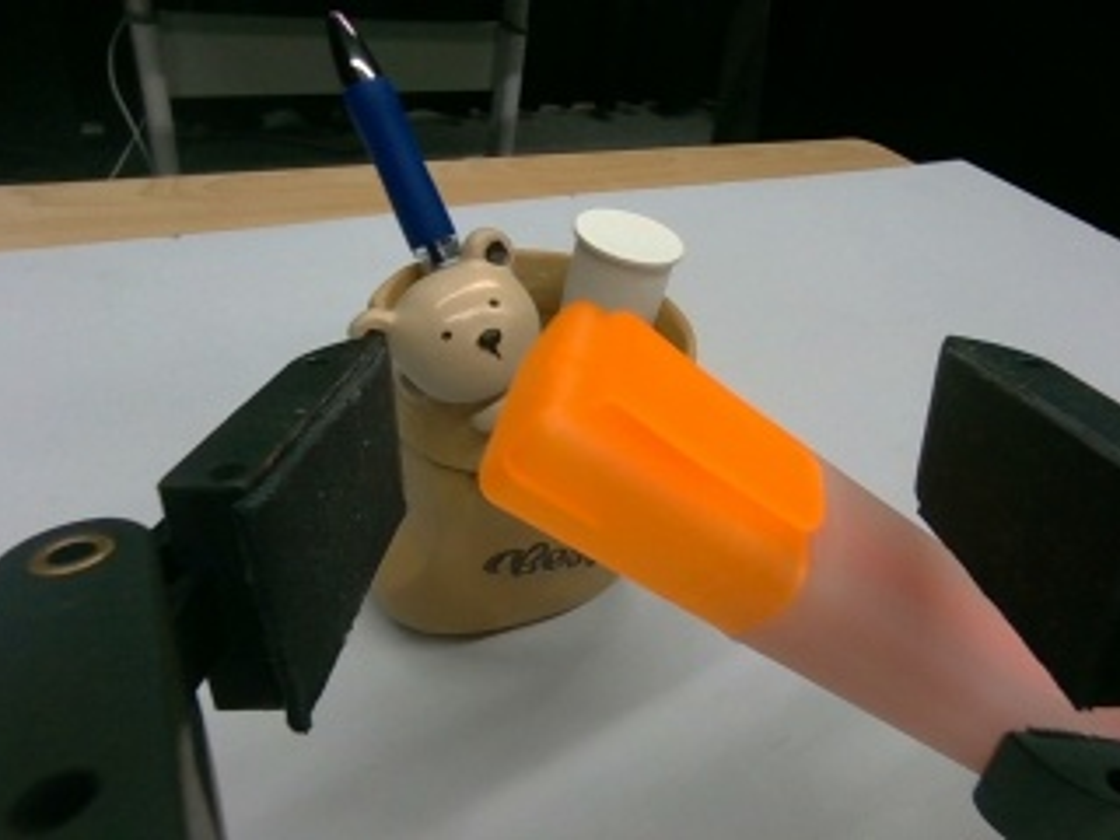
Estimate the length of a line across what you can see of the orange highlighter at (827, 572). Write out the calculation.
True span ≈ 2.5 cm
Opposite edges: (776, 659), (873, 497)
Span in the image = √((873 - 776)² + (659 - 497)²) = 189 px
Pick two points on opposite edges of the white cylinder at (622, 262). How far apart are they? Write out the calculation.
True span ≈ 2.2 cm
Opposite edges: (572, 252), (665, 272)
Span in the image = √((665 - 572)² + (272 - 252)²) = 95 px
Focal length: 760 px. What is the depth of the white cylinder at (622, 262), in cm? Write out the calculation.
Distance = focal length · true span / span in the image = 760 · 2.2 / 95 = 17.6 cm
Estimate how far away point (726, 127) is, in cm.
152.5
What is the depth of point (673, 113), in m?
2.71
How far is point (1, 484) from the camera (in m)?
0.21
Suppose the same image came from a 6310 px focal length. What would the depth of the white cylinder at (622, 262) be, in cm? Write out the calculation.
Distance = focal length · true span / span in the image = 6310 · 2.2 / 95 = 146.1 cm
